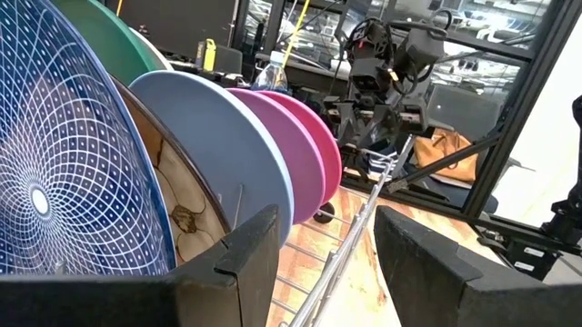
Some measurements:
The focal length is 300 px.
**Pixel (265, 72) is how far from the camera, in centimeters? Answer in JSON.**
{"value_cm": 63.7}

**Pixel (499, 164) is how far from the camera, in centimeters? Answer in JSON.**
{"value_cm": 70.6}

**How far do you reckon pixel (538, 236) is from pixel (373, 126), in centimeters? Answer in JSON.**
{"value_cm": 64.6}

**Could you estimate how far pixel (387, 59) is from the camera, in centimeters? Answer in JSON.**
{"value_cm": 45.8}

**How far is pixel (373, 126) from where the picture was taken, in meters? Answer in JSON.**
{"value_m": 0.457}

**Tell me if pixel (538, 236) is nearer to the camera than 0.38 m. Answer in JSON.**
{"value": false}

